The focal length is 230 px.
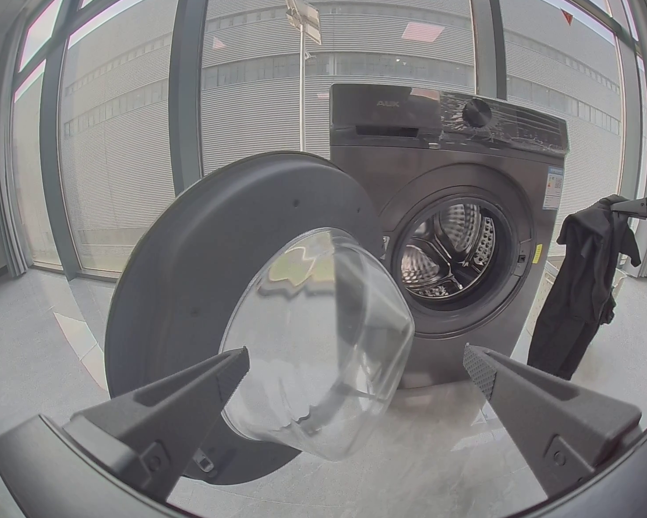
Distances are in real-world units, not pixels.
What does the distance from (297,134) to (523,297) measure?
111.0 cm

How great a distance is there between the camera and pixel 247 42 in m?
0.819

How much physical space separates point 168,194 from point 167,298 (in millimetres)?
1249

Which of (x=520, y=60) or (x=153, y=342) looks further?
(x=520, y=60)

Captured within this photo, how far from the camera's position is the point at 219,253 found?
0.166 metres

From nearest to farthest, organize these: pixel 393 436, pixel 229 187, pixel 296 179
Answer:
pixel 229 187 → pixel 296 179 → pixel 393 436

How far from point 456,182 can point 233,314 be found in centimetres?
46.3

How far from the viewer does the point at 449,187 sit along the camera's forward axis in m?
0.417

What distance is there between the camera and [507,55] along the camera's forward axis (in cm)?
64.3

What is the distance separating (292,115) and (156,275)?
42.34 inches

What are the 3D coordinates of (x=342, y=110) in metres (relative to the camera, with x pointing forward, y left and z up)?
(0.365, -0.029, 0.270)

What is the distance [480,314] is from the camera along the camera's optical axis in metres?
0.536

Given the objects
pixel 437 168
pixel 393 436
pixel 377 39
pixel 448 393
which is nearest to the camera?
pixel 437 168

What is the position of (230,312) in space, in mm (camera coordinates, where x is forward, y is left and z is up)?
(184, 77, -45)

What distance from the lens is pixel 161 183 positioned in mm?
1063

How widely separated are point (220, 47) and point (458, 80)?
1233 mm

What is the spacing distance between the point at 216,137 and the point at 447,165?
3.622 ft

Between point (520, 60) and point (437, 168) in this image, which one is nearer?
point (437, 168)

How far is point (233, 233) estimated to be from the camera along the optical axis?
172 millimetres

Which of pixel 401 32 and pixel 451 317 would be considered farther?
pixel 401 32

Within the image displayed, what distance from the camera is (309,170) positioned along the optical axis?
221mm

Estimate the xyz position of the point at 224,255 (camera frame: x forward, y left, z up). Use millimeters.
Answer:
(170, 75, 2)

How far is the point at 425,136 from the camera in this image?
368 millimetres
